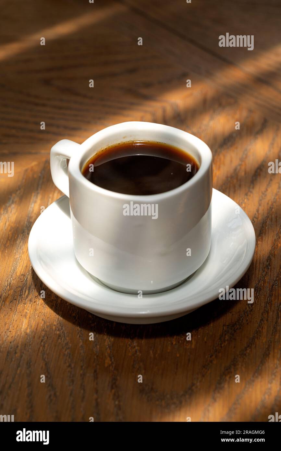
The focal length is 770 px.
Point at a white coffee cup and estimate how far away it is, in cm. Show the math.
Pixel: (137, 235)
Edge pixels: (67, 139), (184, 278)
Apparent size = sqrt((184 - 67)^2 + (278 - 139)^2) = 182 px
Physical size ≈ 10.2 cm
Distance from the camera = focal length * physical size / apparent size = 770 * 10.2 / 182 = 43.2 cm
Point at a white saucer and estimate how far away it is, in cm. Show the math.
Pixel: (149, 306)
Edge pixels: (35, 270), (250, 261)
Apparent size = sqrt((250 - 35)^2 + (270 - 261)^2) = 215 px
Physical size ≈ 12.7 cm
Distance from the camera = focal length * physical size / apparent size = 770 * 12.7 / 215 = 45.5 cm
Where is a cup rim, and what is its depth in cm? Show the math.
Pixel: (140, 126)
Edge pixels: (69, 163), (211, 157)
Apparent size = sqrt((211 - 69)^2 + (163 - 157)^2) = 142 px
Physical size ≈ 8.2 cm
Distance from the camera = focal length * physical size / apparent size = 770 * 8.2 / 142 = 44.5 cm
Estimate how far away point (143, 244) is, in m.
0.425
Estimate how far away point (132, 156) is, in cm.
46.6
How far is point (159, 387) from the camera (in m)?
0.424
